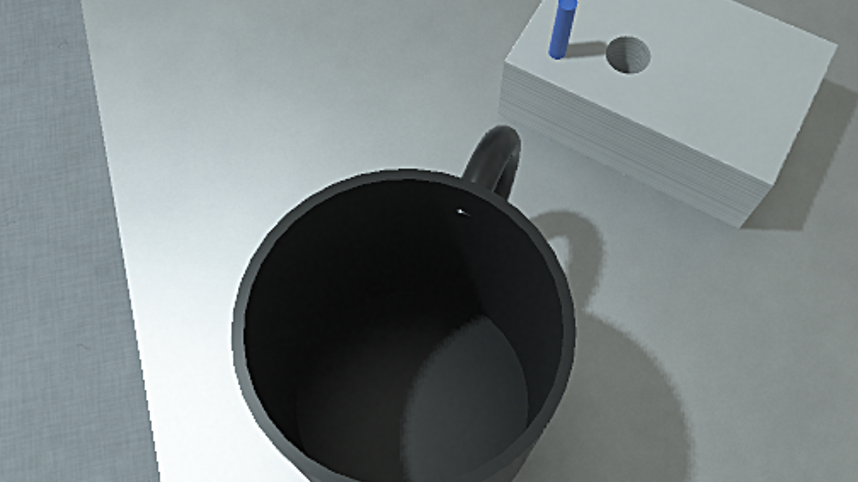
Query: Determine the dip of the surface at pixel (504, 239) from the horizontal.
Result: 90 degrees.
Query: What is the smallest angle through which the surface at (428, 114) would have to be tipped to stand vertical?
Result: 90 degrees.
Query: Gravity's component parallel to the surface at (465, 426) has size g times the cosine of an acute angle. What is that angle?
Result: 90 degrees.
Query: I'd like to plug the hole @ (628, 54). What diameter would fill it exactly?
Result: 0.016 meters.
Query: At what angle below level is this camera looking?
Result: 67 degrees.
